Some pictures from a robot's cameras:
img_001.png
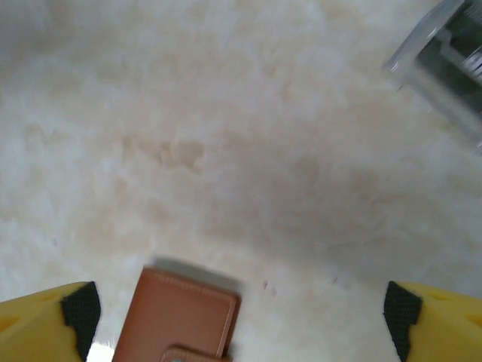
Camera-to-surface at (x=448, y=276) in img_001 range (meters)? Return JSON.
{"answer_m": 0.209}
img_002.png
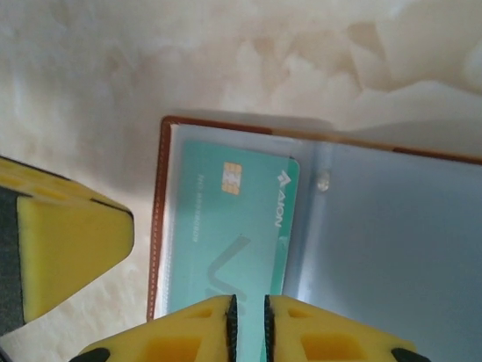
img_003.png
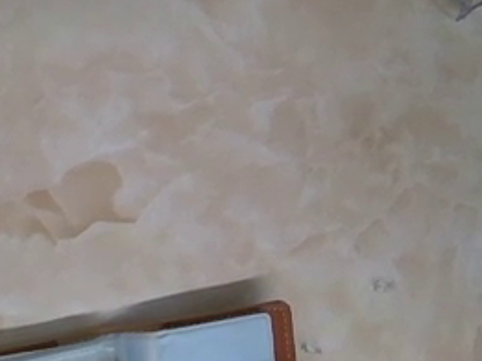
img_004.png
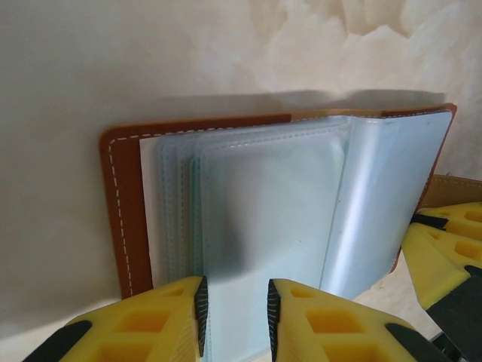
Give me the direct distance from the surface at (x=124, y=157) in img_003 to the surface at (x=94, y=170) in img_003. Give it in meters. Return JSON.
{"answer_m": 0.014}
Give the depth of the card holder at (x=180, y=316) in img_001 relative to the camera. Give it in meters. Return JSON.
{"answer_m": 0.204}
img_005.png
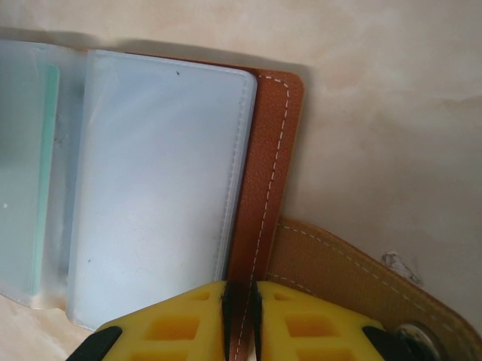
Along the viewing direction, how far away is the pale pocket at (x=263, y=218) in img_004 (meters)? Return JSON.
{"answer_m": 0.097}
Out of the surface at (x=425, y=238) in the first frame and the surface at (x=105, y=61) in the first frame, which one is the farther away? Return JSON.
{"answer": "surface at (x=105, y=61) in the first frame"}
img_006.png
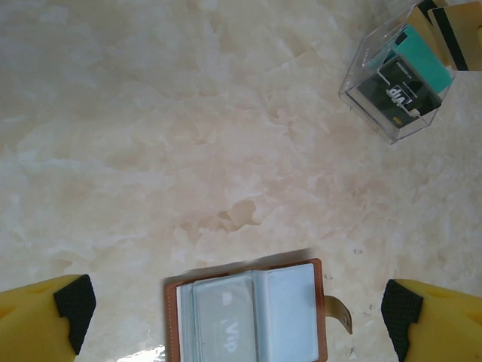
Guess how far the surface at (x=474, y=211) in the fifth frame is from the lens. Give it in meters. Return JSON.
{"answer_m": 0.074}
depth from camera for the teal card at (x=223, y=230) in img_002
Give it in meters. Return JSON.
{"answer_m": 0.136}
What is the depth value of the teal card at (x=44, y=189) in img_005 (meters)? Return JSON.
{"answer_m": 0.103}
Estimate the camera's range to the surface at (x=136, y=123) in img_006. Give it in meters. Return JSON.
{"answer_m": 0.243}
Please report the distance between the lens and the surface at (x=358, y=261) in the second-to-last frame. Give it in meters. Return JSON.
{"answer_m": 0.081}
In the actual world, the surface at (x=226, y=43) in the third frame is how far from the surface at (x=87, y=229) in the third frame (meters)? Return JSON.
{"answer_m": 0.103}
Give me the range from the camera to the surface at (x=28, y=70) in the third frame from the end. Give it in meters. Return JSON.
{"answer_m": 0.062}
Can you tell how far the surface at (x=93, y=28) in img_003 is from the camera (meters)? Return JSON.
{"answer_m": 0.277}
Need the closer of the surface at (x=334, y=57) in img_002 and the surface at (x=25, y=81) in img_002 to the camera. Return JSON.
{"answer": "surface at (x=334, y=57) in img_002"}
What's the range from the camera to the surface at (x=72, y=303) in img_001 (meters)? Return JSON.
{"answer_m": 0.081}
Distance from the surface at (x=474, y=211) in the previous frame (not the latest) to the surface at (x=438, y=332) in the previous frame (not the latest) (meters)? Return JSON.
{"answer_m": 0.032}
